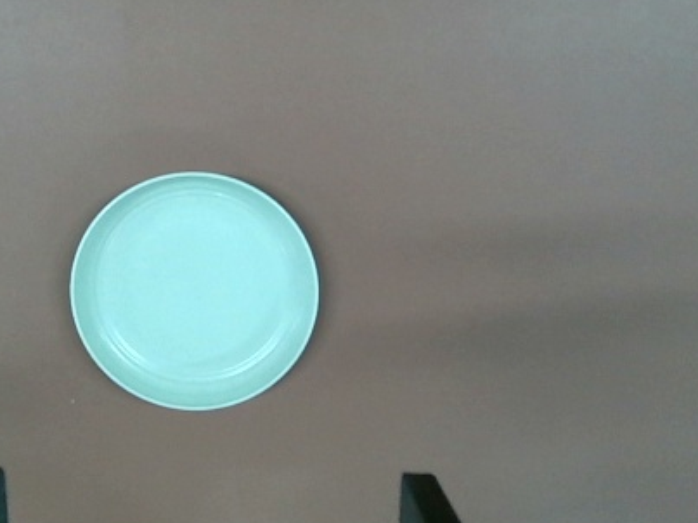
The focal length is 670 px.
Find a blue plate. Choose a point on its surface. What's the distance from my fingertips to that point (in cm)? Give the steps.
Where the fingertips would meet: at (209, 487), depth ≈ 16.4 cm
Blue plate: at (193, 267), depth ≈ 55.3 cm
Forward = object depth - fingertip depth = 55.3 - 16.4 = 38.9 cm
Right of the fingertips ≈ -3.9 cm
Down from the fingertips ≈ -4.0 cm
Total distance = √(forward² + right² + down²) = √(38.9² + (-3.9)² + (-4.0)²) = 39.3 cm
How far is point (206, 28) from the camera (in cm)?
51.8
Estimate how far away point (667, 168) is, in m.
0.540
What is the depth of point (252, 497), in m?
0.600
